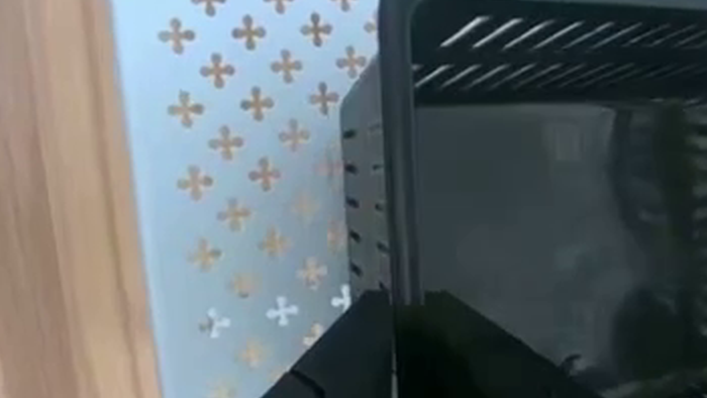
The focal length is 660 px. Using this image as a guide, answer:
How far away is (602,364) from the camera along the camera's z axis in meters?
0.183

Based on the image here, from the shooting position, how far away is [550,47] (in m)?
0.133

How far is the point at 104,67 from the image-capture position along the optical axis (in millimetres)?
264

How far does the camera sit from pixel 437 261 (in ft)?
0.548

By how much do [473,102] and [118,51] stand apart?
0.280ft

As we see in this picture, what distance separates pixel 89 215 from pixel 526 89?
183mm

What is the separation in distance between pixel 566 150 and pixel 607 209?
0.021 meters

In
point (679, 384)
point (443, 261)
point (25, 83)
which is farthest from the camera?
point (25, 83)

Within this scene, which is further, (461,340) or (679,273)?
(679,273)

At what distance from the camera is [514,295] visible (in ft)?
0.572

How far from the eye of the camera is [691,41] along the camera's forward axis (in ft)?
0.451

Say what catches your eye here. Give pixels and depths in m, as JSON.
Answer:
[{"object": "small black slotted basket", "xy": [683, 201], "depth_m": 0.190}]

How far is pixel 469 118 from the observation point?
0.170 meters

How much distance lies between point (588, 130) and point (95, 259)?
19.4cm

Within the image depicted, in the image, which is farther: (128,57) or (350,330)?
(128,57)

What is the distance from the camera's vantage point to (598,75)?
157 mm

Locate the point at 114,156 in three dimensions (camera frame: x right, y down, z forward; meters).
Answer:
(-0.097, -0.017, 0.266)

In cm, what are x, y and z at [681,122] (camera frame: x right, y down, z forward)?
(9.5, -2.2, 18.9)
